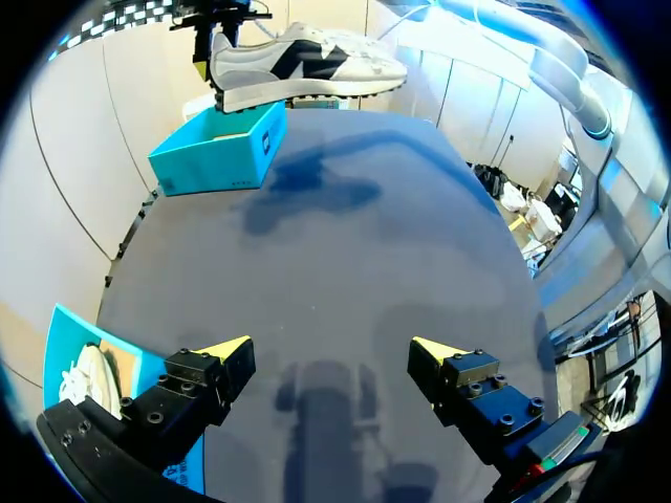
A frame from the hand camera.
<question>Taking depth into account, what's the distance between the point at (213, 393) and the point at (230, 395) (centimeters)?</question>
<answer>1.6 cm</answer>
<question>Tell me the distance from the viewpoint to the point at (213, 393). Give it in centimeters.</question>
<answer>5.9 cm</answer>
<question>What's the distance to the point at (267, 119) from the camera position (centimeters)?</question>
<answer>46.9 cm</answer>
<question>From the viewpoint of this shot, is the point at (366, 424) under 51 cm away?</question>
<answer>yes</answer>
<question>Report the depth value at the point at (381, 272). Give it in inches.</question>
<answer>14.3 in</answer>
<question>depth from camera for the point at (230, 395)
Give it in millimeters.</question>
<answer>72 mm</answer>
